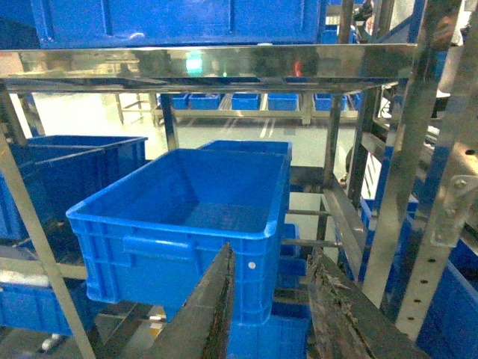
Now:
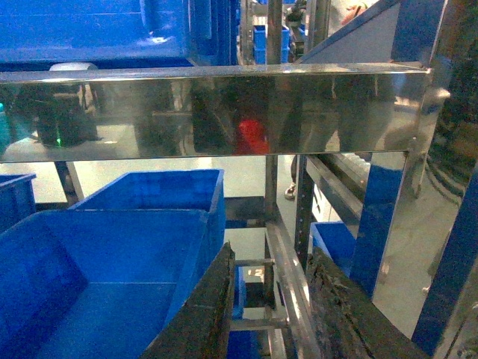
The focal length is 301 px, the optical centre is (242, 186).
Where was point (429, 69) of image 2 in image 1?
[417, 44]
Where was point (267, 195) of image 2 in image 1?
[326, 167]
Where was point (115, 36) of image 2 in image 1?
[283, 33]
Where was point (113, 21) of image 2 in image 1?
[284, 26]
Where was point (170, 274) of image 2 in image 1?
[255, 201]
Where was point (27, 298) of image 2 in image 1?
[166, 201]
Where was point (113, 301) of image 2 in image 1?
[216, 213]
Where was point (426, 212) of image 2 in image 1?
[416, 110]
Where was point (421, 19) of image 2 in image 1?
[415, 27]
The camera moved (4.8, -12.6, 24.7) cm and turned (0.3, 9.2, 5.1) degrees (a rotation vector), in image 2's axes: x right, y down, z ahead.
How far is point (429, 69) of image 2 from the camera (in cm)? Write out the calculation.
Same point in image 1: (417, 44)
Lens distortion: small
Corrected for the turn = (417, 44) rotated by (-0.3, -9.2, -5.1) degrees = (345, 44)
Parallax in x = 345 - 429 = -84 px
Pixels from centre = 345 - 242 = 103 px
Depth = (focal length * move right - pixels from centre * move ahead) / parallax = (301 * 4.8 - 103 * 24.7) / (-84) = (1444.8 - 2544.1) / (-84) = -1099.3 / (-84) = 13.1 cm
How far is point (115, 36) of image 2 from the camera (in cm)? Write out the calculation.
Same point in image 1: (283, 33)
Lens distortion: small
Corrected for the turn = (283, 33) rotated by (-0.3, -9.2, -5.1) degrees = (221, 35)
Parallax in x = 221 - 115 = 106 px
Pixels from centre = 221 - 242 = -21 px
Depth = (focal length * move right - pixels from centre * move ahead) / parallax = (301 * 4.8 - (-21) * 24.7) / 106 = (1444.8 - (-518.7)) / 106 = 1963.5 / 106 = 18.5 cm
